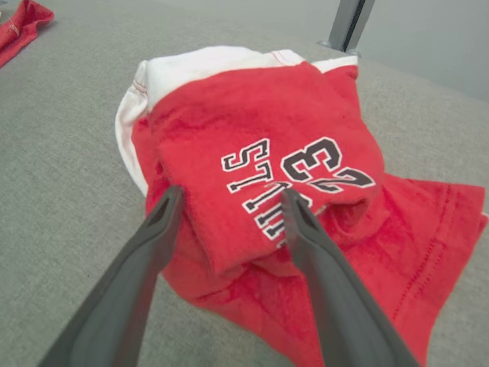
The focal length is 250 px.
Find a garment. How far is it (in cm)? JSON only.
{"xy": [267, 111], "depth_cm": 12.4}
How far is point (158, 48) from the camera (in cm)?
26.8
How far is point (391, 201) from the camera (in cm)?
14.5
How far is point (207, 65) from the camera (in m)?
0.124
